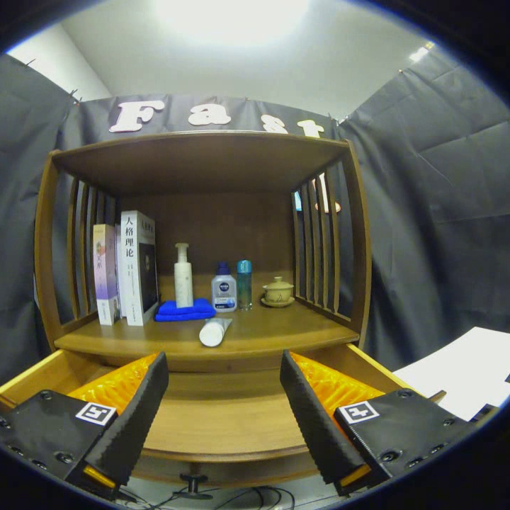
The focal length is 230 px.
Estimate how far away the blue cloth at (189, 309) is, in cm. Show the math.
Real size ≈ 12.6 cm
Opposite edges: (157, 312), (212, 307)
Size in the image = √((212 - 157)² + (312 - 307)²) = 55 px
Depth = focal length × real size / size in the image = 230 × 12.6 / 55 = 52.7 cm
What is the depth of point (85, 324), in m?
0.414
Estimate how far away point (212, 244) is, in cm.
66.2
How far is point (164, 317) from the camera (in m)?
0.478
